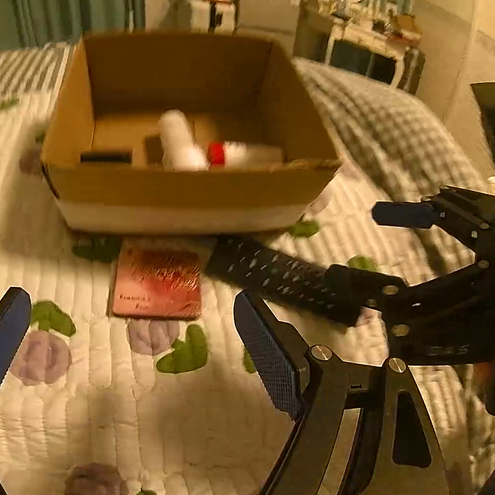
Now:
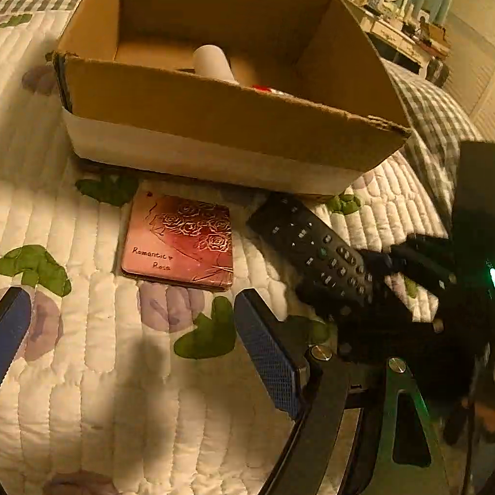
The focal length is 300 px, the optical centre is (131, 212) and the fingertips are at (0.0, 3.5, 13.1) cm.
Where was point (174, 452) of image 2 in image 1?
[165, 447]
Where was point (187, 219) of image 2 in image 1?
[161, 267]
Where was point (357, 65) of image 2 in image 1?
[298, 108]
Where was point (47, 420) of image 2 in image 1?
[65, 425]
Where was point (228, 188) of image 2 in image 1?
[194, 237]
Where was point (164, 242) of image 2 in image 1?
[144, 287]
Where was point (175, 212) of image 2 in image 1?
[151, 263]
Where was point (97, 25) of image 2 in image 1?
[71, 121]
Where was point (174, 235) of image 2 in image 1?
[152, 281]
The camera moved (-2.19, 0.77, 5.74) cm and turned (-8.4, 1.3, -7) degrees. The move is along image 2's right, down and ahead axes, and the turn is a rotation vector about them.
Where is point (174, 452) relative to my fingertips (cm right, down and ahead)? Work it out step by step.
In image 1: (165, 447)
Lens distortion: large, but it mostly cancels out here
Without the rotation = (165, 447) rotated by (8.4, -1.3, 7) degrees = (132, 384)
Parallax in y = 384 - 452 = -68 px
Pixels from centre = 384 - 212 = 172 px
Depth = (focal length * move down - pixels from centre * move ahead) / parallax = (300 * 0.77 - 172 * 5.74) / (-68) = (231 - 987.28) / (-68) = -756.28 / (-68) = 11.1 cm
Right of the camera: about 2.1 cm
Down from the camera: about 11.9 cm
Offset = (right, down, depth) - fingertips = (2.1, 11.9, 11.1) - (0.0, 3.5, 13.1) = (2.1, 8.4, -2.0) cm
Would closing now pinch that exact spot? no
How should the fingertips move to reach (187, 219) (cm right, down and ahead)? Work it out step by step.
In image 1: (161, 267)
Lens distortion: small
Without the rotation = (161, 267) rotated by (8.4, -1.3, 7) degrees = (150, 225)
Parallax in x = 150 - 187 = -37 px
Pixels from centre = 150 - 131 = 19 px
Depth = (focal length * move right - pixels from centre * move ahead) / parallax = (300 * (-2.19) - 19 * 5.74) / (-37) = (-657 - 109.06) / (-37) = -766.06 / (-37) = 20.7 cm
Right of the camera = (x - centre x) * depth / focal length = (187 - 131) * 20.7 / 300 = 3.9 cm
Down from the camera = (y - centre y) * depth / focal length = (219 - 212) * 20.7 / 300 = 0.5 cm
Offset = (right, down, depth) - fingertips = (3.9, 0.5, 20.7) - (0.0, 3.5, 13.1) = (3.9, -3.0, 7.6) cm
Would closing now pinch that exact spot? no
